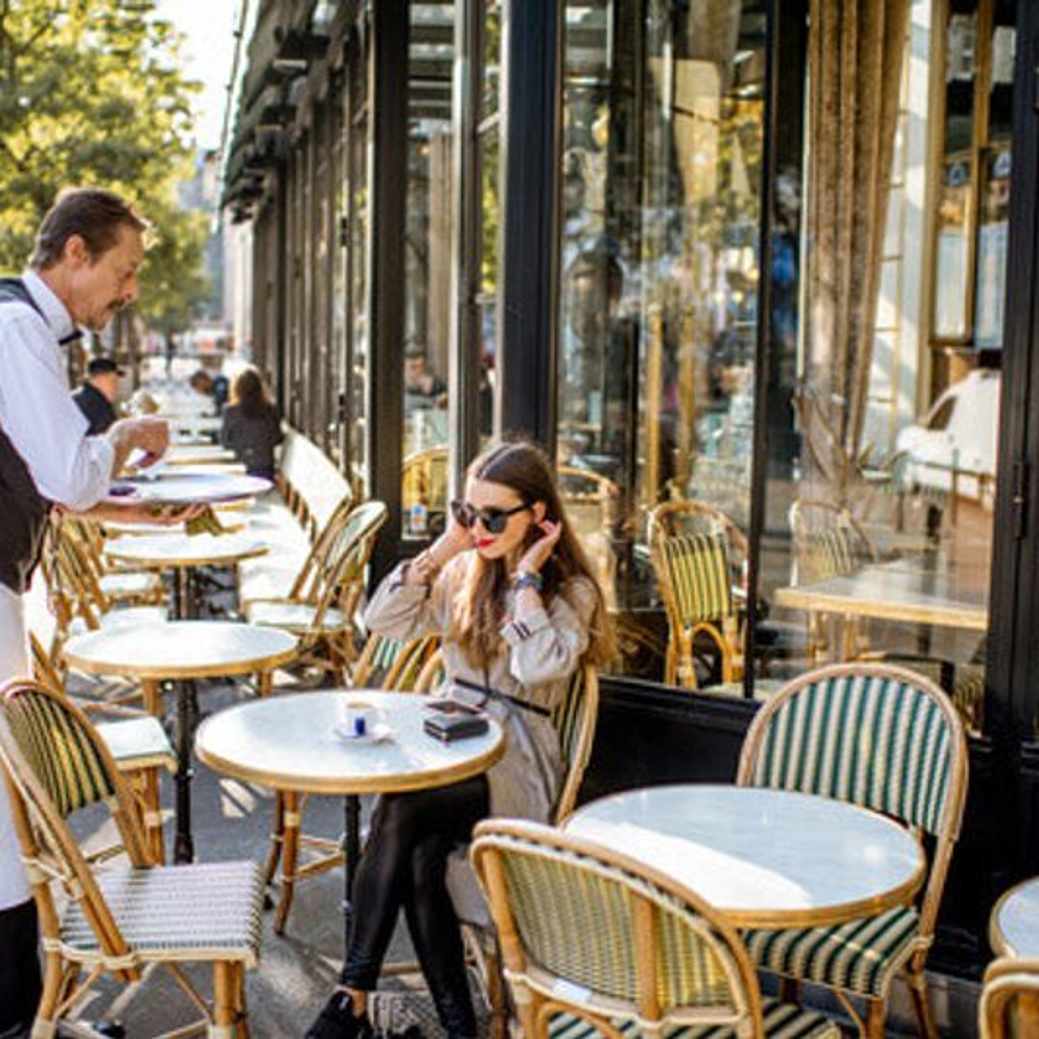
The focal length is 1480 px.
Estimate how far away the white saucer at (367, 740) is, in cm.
365.4
